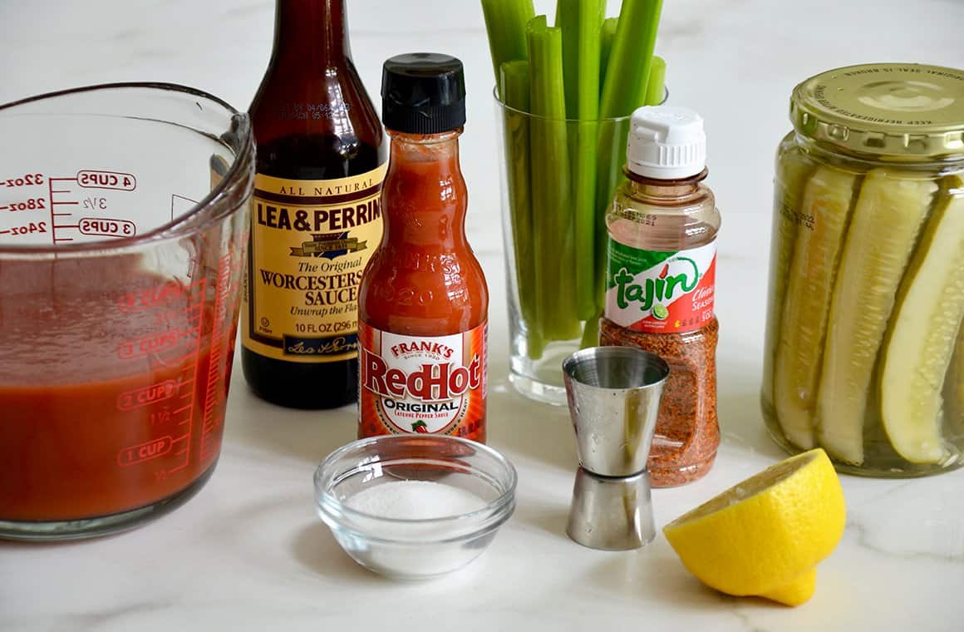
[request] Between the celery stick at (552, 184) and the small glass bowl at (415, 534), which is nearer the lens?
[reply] The small glass bowl.
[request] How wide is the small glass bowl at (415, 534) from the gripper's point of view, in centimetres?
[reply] Approx. 7.2 centimetres.
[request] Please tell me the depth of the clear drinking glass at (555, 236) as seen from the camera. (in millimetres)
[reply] Approx. 884 millimetres.
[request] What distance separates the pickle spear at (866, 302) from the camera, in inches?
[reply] Approx. 32.2 inches.
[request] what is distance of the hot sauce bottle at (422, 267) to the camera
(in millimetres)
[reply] Approx. 813 millimetres.
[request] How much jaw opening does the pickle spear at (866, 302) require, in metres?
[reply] Approx. 0.023 metres.
